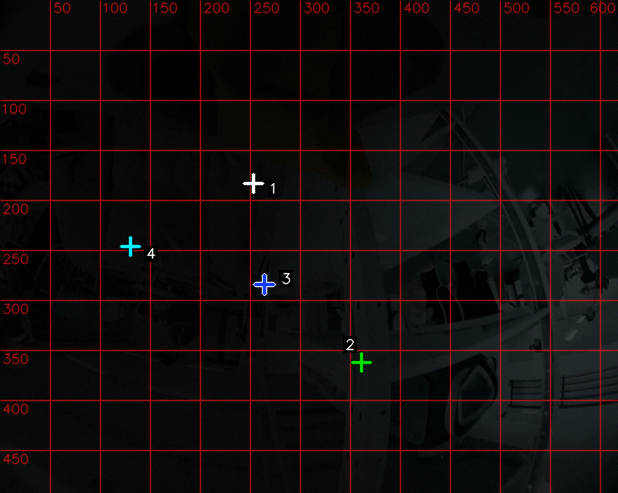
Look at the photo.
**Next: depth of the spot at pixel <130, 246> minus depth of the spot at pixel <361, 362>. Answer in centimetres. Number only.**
21

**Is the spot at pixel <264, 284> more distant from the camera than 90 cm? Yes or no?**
yes

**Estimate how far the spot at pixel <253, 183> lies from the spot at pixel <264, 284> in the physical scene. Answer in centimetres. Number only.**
192

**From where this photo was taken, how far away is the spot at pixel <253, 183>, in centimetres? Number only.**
37

